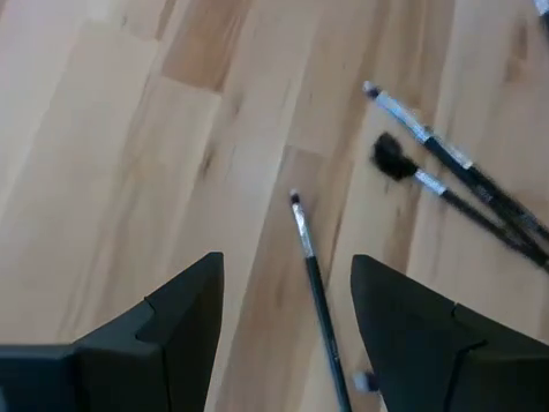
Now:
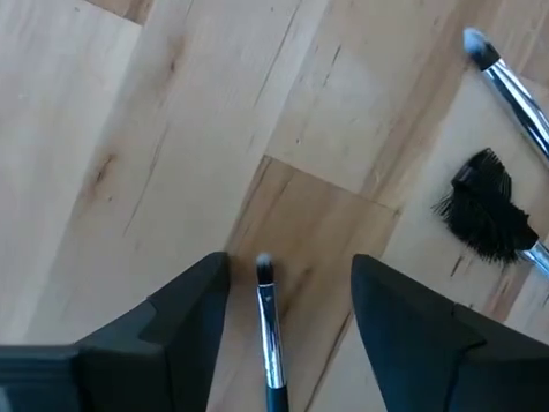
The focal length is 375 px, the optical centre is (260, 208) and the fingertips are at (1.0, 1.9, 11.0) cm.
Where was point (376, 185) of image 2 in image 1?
[340, 152]
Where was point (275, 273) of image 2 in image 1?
[300, 198]
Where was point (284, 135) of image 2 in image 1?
[293, 135]
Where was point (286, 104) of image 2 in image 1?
[292, 121]
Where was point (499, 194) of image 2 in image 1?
[396, 150]
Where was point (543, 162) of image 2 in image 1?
[413, 134]
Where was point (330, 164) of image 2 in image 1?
[317, 145]
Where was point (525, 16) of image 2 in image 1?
[388, 75]
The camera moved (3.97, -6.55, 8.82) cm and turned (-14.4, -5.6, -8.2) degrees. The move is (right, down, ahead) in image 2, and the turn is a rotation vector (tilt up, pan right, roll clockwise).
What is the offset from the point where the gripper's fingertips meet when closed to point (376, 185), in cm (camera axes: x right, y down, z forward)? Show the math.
In image 1: (340, 152)
Lens distortion: small
Corrected for the turn = (340, 152) rotated by (14.4, 5.6, 8.2) degrees = (402, 63)
Parallax in y = 63 - 185 = -122 px
Pixels from centre = 63 - 208 = -145 px
Depth = (focal length * move down - pixels from centre * move ahead) / parallax = (375 * (-6.55) - (-145) * 8.82) / (-122) = (-2456.25 - (-1278.9)) / (-122) = -1177.35 / (-122) = 9.7 cm
Right of the camera = (x - centre x) * depth / focal length = (376 - 260) * 9.7 / 375 = 3.0 cm
Down from the camera = (y - centre y) * depth / focal length = (185 - 208) * 9.7 / 375 = -0.6 cm
From the fingertips = (right, down, depth) - fingertips = (3.0, -0.6, 9.7) - (1.0, 1.9, 11.0) = (2.0, -2.5, -1.3) cm
Would closing now pinch that exact spot? no
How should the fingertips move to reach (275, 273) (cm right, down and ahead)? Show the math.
In image 1: (300, 198)
Lens distortion: small
Corrected for the turn = (300, 198) rotated by (14.4, 5.6, 8.2) degrees = (348, 109)
Parallax in y = 109 - 273 = -164 px
Pixels from centre = 109 - 208 = -99 px
Depth = (focal length * move down - pixels from centre * move ahead) / parallax = (375 * (-6.55) - (-99) * 8.82) / (-164) = (-2456.25 - (-873.18)) / (-164) = -1583.07 / (-164) = 9.7 cm
Right of the camera = (x - centre x) * depth / focal length = (275 - 260) * 9.7 / 375 = 0.4 cm
Down from the camera = (y - centre y) * depth / focal length = (273 - 208) * 9.7 / 375 = 1.7 cm
From the fingertips = (right, down, depth) - fingertips = (0.4, 1.7, 9.7) - (1.0, 1.9, 11.0) = (-0.6, -0.2, -1.3) cm
Would closing now pinch that exact spot? yes
